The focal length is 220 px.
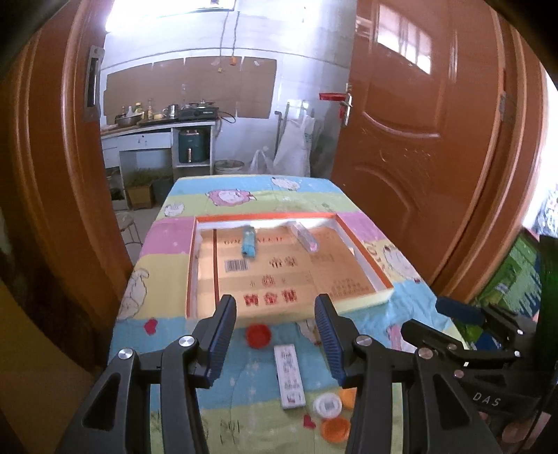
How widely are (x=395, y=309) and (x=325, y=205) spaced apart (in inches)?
13.94

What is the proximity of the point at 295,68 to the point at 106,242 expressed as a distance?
2250mm

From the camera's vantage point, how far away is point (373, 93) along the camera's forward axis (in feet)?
2.339

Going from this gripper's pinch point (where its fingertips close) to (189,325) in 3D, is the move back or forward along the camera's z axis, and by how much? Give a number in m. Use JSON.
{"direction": "forward", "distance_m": 0.093}

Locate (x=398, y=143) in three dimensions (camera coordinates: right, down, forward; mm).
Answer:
(465, -386, 662)

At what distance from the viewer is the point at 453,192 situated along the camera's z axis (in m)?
0.466

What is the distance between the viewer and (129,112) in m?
1.421

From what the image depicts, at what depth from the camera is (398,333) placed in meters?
0.262

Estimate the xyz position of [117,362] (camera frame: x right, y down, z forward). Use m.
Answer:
(-0.061, 0.045, 0.056)

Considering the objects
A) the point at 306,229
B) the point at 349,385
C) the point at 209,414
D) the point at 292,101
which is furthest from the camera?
the point at 292,101

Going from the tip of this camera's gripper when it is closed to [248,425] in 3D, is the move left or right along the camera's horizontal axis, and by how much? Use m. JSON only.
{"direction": "left", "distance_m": 0.029}

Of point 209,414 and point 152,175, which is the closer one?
point 209,414

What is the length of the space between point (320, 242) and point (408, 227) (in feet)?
1.568

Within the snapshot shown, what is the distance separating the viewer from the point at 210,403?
17.0 centimetres

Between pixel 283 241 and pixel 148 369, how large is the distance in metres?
0.356

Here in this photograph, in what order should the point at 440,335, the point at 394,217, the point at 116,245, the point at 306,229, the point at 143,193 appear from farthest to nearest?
the point at 143,193
the point at 394,217
the point at 306,229
the point at 116,245
the point at 440,335

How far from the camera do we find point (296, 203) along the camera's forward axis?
54.8cm

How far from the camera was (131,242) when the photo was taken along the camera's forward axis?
1294mm

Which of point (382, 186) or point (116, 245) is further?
point (382, 186)

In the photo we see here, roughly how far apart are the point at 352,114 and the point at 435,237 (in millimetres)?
743

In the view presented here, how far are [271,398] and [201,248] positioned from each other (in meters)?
0.270

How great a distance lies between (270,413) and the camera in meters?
0.171

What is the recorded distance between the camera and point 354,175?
0.975m

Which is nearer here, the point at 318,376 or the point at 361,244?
the point at 318,376

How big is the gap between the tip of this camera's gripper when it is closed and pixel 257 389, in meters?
0.139

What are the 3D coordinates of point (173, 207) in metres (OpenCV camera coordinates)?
(-0.252, -0.088, 0.473)

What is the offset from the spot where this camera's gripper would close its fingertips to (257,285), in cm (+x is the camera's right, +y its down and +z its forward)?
(-2.9, 2.6, 18.1)
